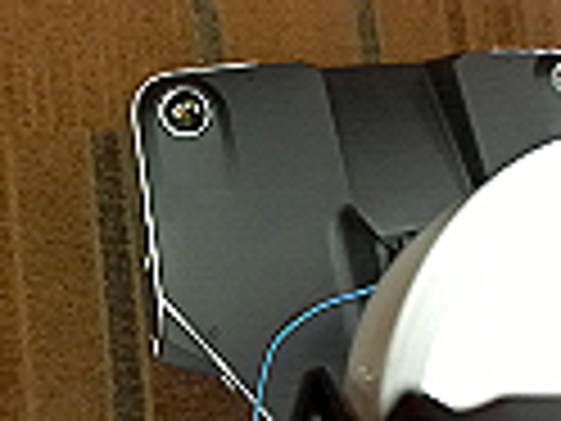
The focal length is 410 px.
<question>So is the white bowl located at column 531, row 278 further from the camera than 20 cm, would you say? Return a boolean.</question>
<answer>False</answer>
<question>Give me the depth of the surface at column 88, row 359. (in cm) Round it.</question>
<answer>66 cm</answer>
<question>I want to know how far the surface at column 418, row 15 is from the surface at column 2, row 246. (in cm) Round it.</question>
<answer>91 cm</answer>
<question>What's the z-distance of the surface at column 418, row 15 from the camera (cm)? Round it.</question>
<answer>88 cm</answer>
